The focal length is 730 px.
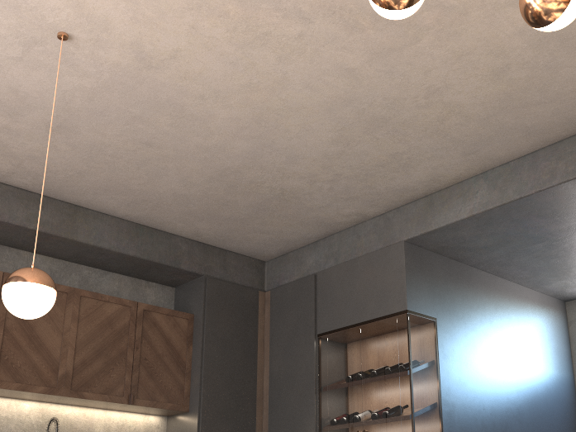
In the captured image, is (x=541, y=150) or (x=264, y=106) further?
(x=541, y=150)

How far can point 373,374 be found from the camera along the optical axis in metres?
5.56

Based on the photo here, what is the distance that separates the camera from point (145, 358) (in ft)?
19.6

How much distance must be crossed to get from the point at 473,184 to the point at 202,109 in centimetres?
206

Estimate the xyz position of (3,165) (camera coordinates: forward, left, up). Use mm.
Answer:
(5260, 2027, 355)

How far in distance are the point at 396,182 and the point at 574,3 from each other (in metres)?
3.20

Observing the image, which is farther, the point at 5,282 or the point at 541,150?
the point at 541,150

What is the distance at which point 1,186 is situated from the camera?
5495 mm

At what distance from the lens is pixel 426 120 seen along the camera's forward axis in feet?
15.3

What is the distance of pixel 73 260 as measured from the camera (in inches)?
243

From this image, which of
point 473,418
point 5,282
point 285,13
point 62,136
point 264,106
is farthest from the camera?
point 473,418

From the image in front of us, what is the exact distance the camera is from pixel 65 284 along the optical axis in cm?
610

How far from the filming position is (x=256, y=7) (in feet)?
12.2

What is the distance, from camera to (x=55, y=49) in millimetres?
4032

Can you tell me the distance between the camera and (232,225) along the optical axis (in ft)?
20.4

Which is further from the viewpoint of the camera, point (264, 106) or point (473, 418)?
point (473, 418)

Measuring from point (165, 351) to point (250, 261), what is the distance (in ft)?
4.10

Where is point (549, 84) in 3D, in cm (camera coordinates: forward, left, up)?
(429, -151, 75)

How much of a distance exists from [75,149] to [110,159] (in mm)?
243

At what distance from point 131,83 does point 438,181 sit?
2357 mm

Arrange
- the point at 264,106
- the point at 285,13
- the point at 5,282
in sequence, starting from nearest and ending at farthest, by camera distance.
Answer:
1. the point at 5,282
2. the point at 285,13
3. the point at 264,106

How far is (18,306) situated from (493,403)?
4.05 meters

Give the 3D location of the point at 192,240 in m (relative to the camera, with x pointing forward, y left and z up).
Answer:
(6.51, 0.85, -0.22)
